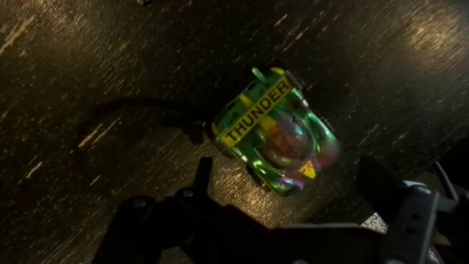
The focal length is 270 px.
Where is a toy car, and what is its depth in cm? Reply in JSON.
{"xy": [270, 128], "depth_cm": 14.1}
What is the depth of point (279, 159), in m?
0.15
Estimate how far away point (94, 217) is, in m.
0.19
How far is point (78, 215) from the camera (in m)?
0.19
